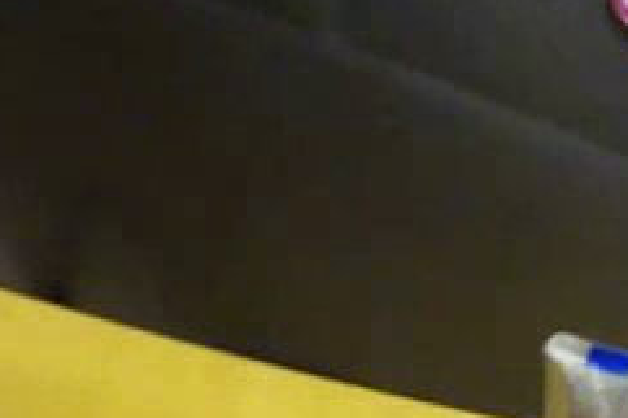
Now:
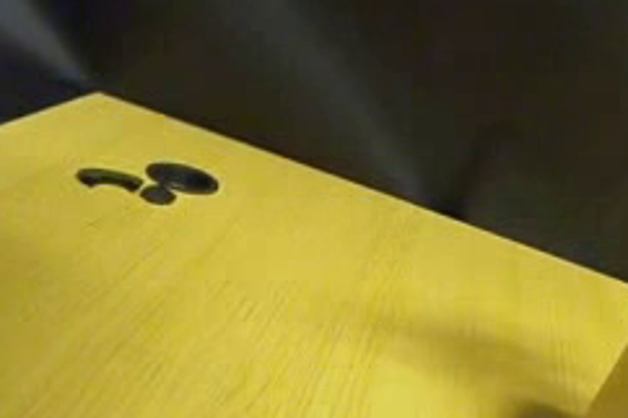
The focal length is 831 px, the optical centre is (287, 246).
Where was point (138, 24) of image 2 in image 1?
out of view
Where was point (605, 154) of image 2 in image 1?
[198, 215]
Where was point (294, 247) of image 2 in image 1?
out of view
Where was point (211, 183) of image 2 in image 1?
out of view
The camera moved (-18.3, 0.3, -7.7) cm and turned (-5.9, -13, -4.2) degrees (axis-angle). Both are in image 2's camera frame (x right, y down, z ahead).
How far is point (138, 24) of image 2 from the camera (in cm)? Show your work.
Same point in image 1: out of view, so can't triangulate
Depth by eye ≈ 65.1 cm
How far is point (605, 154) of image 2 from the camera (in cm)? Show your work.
Same point in image 1: (198, 215)
Lens distortion: too large to triangulate
Depth by eye ≈ 62.3 cm
